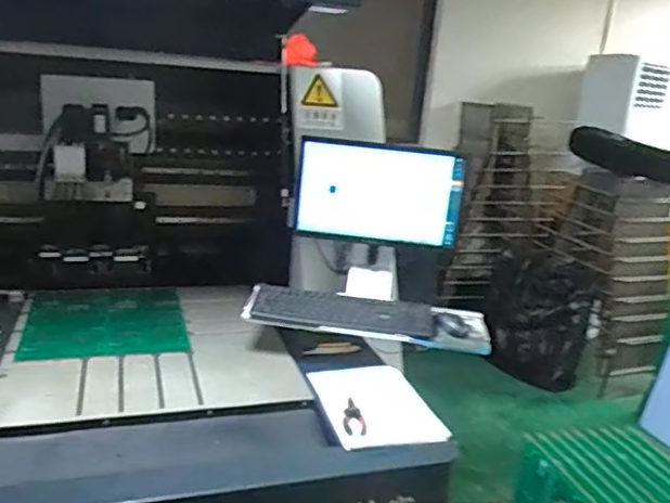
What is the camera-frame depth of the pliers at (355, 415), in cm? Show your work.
Edges: (349, 397), (362, 436)
Real size across the line of sight ~ 8.4 cm
Size in the image = sqrt((362 - 349)**2 + (436 - 397)**2) = 41 px
Focal length ~ 630 px
Distance from the camera = focal length * real size / size in the image = 630 * 8.4 / 41 = 129.1 cm
